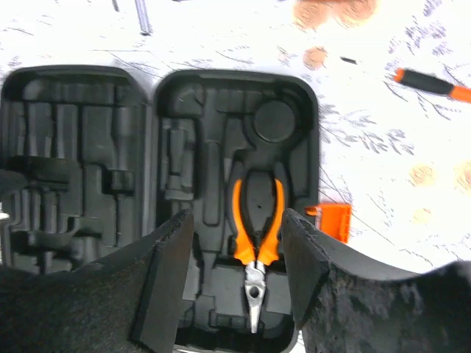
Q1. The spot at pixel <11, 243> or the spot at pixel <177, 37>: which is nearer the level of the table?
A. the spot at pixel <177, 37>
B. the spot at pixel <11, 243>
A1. A. the spot at pixel <177, 37>

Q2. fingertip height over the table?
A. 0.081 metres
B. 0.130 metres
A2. B. 0.130 metres

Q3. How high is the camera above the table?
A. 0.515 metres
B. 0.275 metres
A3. B. 0.275 metres

